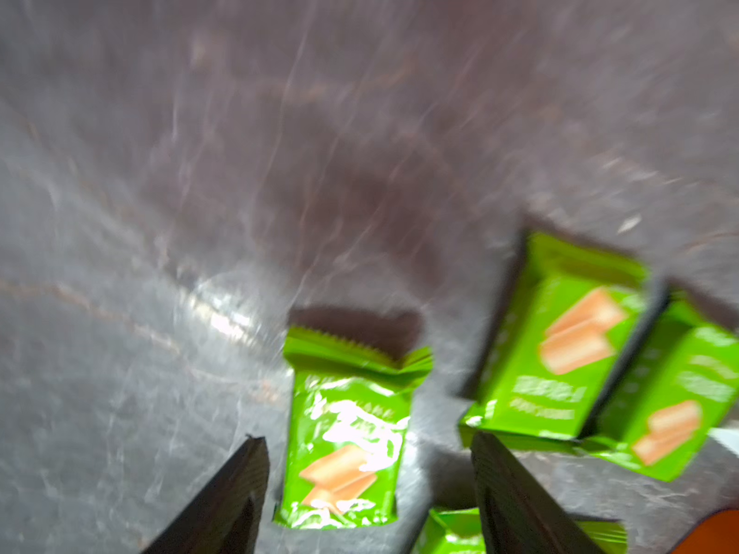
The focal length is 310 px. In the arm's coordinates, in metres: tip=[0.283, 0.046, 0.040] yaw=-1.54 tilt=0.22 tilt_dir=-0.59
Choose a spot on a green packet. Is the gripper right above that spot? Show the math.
Green packet: at (346, 431)
Going straight down, the gripper lands at: (365, 409)
Offset right in the picture ≈ -0.007 m
Offset up in the picture ≈ -0.009 m
Picture right, in the arm's axes = (cos(yaw), sin(yaw)) = (cos(-1.54), sin(-1.54)) = (0.031, -1.000)
Picture up, in the arm's axes = (-sin(yaw), cos(yaw)) = (1.000, 0.031)
Move = offset right * picture right + offset up * picture up = -0.007 * (0.031, -1.000) + (-0.009) * (1.000, 0.031) = (-0.009, 0.007) m
Target = tip + move = (0.283, 0.046) + (-0.009, 0.007) = (0.274, 0.053) m
Distance to move = sqrt((-0.009)^2 + 0.007^2) = 0.011 m
Lined up (within 0.02 m)? 0.011 < 0.02, so yes
